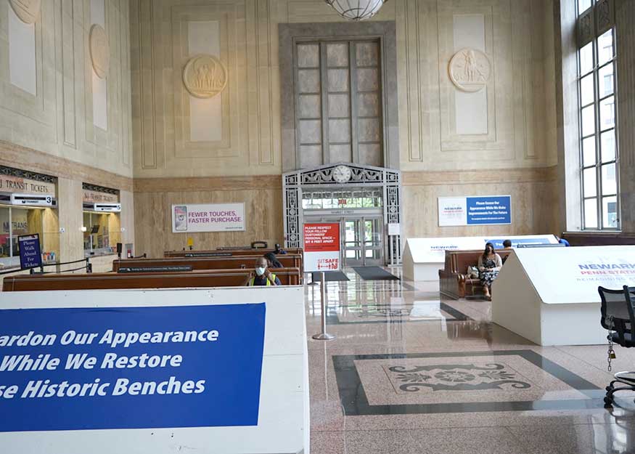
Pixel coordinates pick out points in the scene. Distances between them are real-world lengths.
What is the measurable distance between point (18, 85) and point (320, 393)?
12024 millimetres

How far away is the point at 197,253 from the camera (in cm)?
1234

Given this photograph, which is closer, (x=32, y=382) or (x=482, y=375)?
(x=32, y=382)

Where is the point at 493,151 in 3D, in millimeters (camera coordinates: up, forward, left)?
(3190, 21766, -7424)

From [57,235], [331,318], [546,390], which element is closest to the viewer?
[546,390]

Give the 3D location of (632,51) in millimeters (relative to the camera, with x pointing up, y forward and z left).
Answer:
(5347, 15742, -9629)

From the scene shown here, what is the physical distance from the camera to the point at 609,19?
17453 millimetres

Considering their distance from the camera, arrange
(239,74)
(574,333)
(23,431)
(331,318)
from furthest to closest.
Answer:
(239,74) > (331,318) > (574,333) > (23,431)

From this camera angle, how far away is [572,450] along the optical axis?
3.64 meters

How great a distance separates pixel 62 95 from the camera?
15250 millimetres

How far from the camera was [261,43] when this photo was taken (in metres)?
21.5

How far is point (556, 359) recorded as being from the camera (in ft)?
19.9

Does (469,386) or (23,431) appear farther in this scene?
(469,386)

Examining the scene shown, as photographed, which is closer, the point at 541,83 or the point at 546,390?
the point at 546,390

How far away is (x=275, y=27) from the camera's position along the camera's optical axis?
2161cm

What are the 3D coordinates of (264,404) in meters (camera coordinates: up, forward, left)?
(-0.79, 2.31, 0.24)

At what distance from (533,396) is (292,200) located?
17101 mm

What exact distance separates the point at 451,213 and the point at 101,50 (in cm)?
1491

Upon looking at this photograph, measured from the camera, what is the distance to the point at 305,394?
8.36 ft

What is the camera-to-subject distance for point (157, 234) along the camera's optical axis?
2152 centimetres

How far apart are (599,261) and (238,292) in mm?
6267

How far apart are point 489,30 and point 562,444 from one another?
21.3 metres

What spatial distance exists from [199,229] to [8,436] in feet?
64.3
